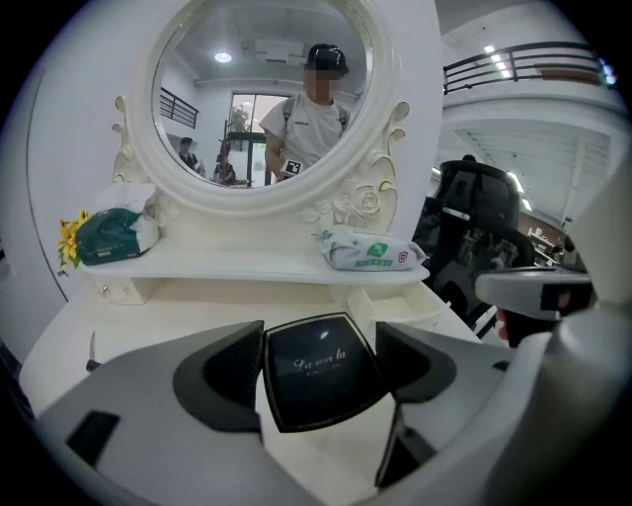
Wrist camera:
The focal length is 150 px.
Which has the larger depth value, the spot at (245, 202) or the spot at (349, 224)? Reply in plain English. Measured from the camera, the farther of the spot at (245, 202) and the spot at (349, 224) is the spot at (349, 224).
Based on this photo, what's the distance between the spot at (354, 288) and the spot at (245, 202)? Reply in plain English. A string stretched from the spot at (354, 288) to the spot at (245, 202) would measure 24.2 centimetres.
What distance separates the spot at (375, 121) from the camera? Reply in plain English. The distance from the camera to the spot at (375, 121) is 21.0 centimetres.
How far from the camera would you say the spot at (234, 205) is? Reply in plain English. The estimated depth of the spot at (234, 205) from the camera is 23.8 centimetres.
Find the distance between the spot at (193, 301) and the camera. Reply in plain English. The distance from the camera to the spot at (193, 301) is 22.6 centimetres.
